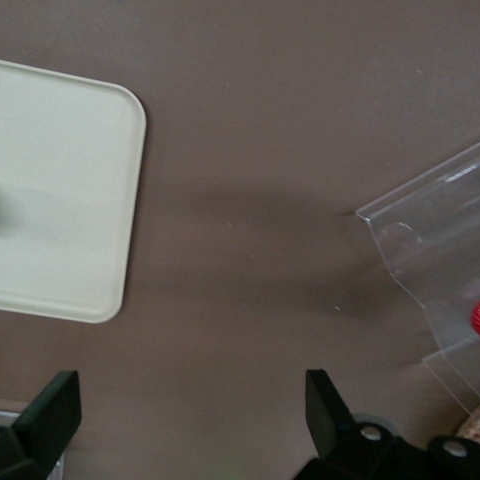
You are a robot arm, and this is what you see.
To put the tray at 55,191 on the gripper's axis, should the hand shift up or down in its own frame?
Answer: Up
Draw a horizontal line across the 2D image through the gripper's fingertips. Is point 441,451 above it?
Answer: No
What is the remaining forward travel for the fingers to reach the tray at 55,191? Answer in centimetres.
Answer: 26.8 centimetres
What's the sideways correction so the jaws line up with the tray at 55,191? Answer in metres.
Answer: Left: 0.167 metres
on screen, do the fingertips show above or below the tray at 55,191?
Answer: Below
